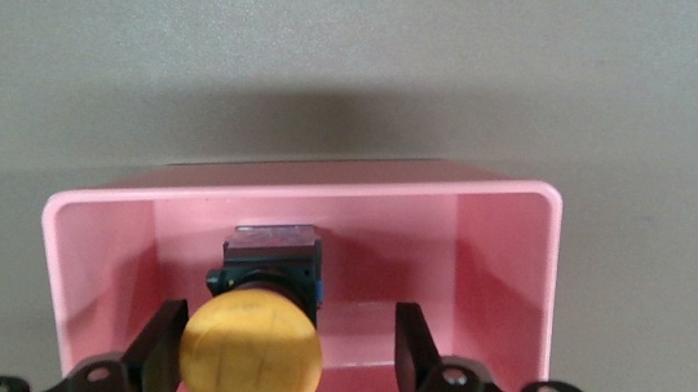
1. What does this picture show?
A pink bin on a grey surface, with a round yellow object and a dark object in front of or inside it, between two black gripper fingers.
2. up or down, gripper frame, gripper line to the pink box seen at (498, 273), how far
Jog 0.011 m up.
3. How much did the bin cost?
I can't tell from the photo.
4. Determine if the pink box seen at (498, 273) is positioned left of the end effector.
Nope
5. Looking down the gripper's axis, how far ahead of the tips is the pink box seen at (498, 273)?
About 0.017 m, forward only.
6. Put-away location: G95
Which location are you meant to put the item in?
The item should go in location G95.
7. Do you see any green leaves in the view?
No, there are no green leaves in view.
